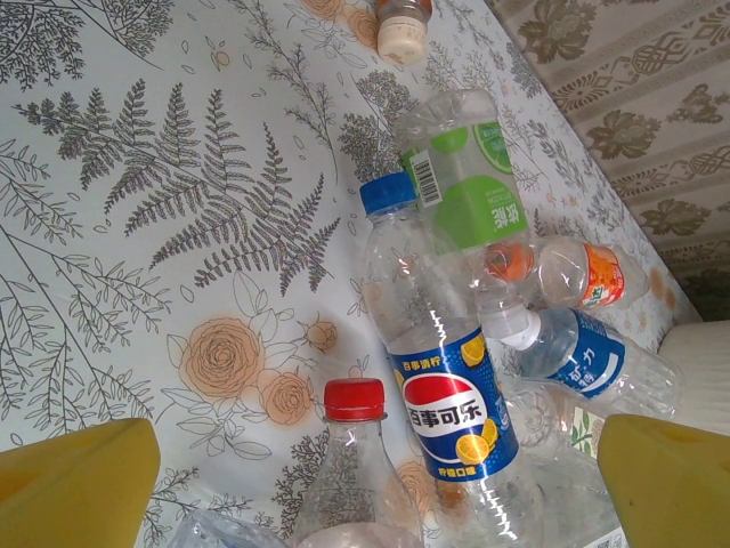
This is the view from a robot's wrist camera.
- Next: overall length of the blue label at pixel (452, 396). Tell me briefly.
- 7.5 cm end to end.
- How wide does the blue label at pixel (452, 396) measure? Tell me briefly.
- 5.2 cm or so.
- Depth to the Pepsi bottle, please. Tell me briefly.
- Close to 23.9 cm.
